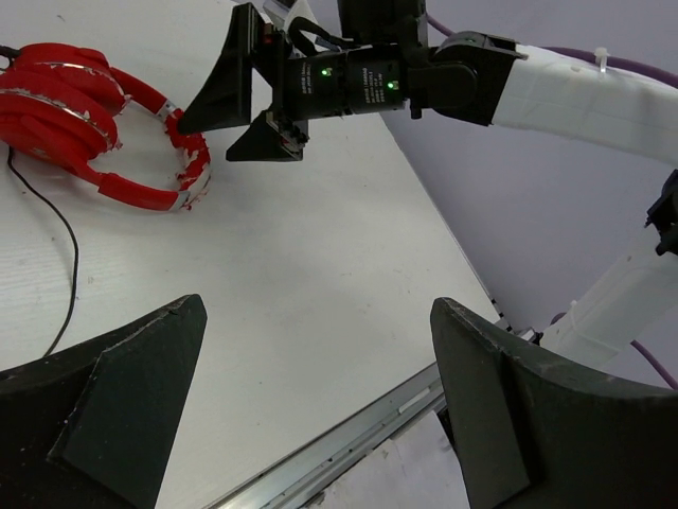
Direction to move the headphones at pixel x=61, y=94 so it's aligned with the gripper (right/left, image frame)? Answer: Right
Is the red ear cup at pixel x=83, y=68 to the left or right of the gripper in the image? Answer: Left
